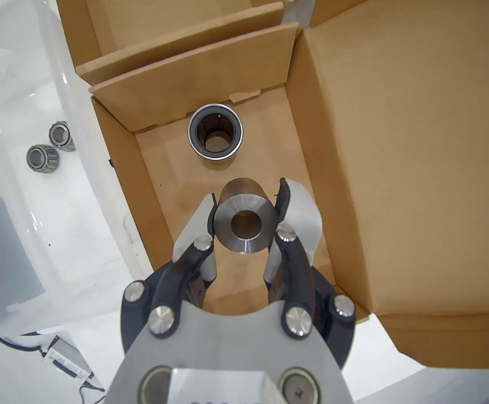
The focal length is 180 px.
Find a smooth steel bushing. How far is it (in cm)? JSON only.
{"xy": [214, 126], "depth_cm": 20.2}
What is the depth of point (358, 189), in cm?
16.9
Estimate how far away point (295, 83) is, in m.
0.20
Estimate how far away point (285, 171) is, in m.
0.24
